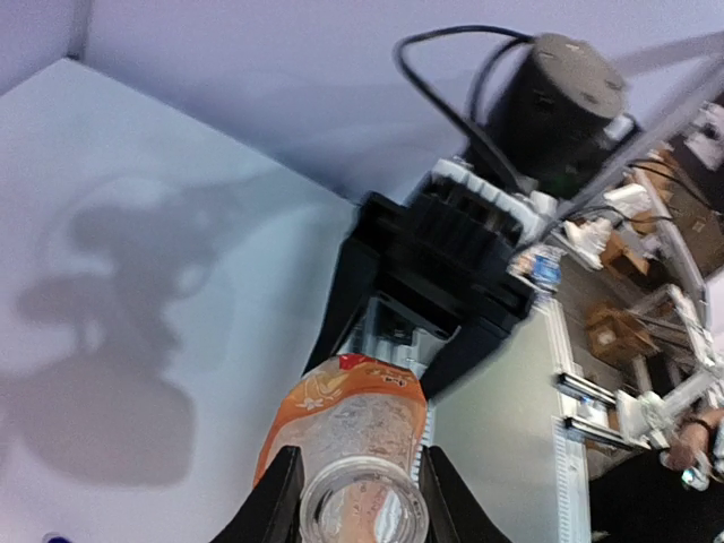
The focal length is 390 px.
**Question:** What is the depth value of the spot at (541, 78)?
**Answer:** 15 centimeters

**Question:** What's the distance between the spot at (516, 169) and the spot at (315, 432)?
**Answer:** 16 centimeters

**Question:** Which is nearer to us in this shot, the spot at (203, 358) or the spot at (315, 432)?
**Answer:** The spot at (315, 432)

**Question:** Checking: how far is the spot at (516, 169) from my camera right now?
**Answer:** 19 centimeters

